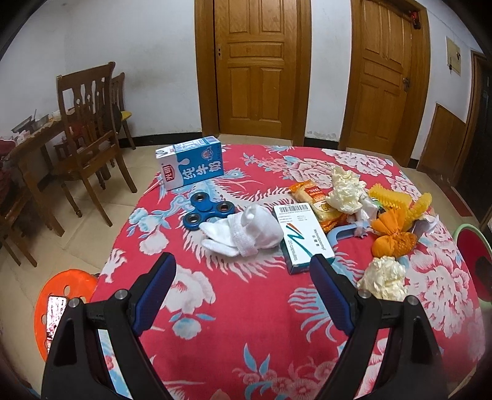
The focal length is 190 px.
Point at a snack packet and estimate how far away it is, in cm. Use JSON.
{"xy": [304, 192], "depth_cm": 26.0}
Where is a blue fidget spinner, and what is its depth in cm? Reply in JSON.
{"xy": [205, 209], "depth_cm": 24.8}
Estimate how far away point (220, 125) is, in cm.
195.7
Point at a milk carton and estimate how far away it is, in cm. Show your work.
Pixel: (192, 161)
Endpoints: (186, 141), (196, 182)
Span in pixels = sqrt((196 - 186)**2 + (182 - 141)**2) = 42 px
Real span ~ 7.1 cm
Depth = focal length * real span / span in pixels = 190 * 7.1 / 42 = 32.1 cm
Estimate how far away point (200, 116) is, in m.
1.65
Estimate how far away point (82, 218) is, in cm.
103.3
